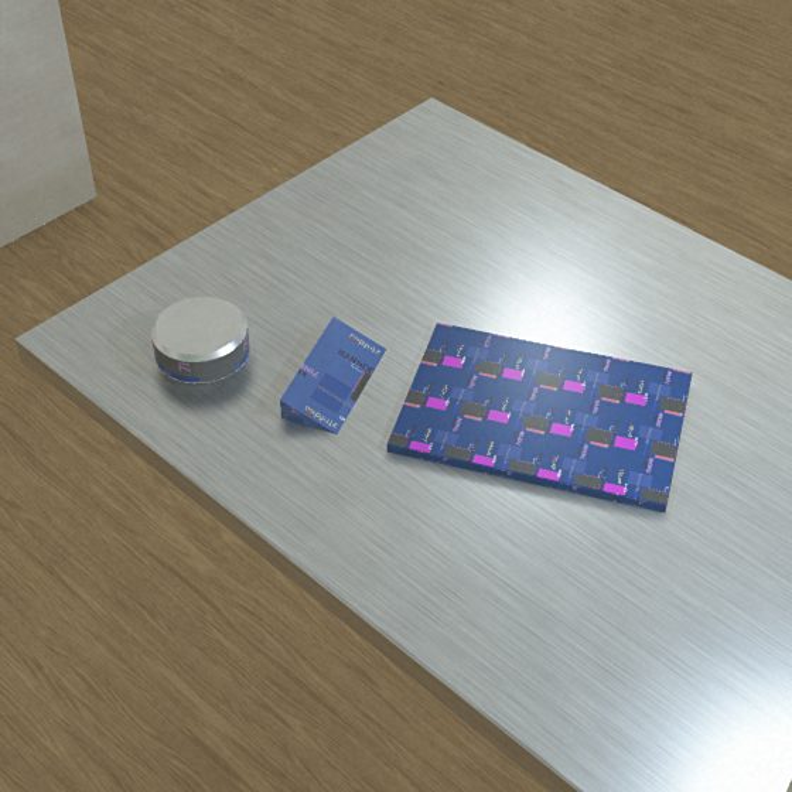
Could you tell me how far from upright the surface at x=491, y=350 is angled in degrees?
90
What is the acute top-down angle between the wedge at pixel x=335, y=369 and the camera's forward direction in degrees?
21
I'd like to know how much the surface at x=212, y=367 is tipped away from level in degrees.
89
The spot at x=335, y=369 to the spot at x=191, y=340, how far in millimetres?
129
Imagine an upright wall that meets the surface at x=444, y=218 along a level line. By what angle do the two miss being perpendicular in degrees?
0
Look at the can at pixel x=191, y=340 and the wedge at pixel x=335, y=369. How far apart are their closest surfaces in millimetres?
58
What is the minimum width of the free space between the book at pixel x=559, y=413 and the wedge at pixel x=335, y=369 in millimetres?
37
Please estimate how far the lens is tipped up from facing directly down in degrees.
45
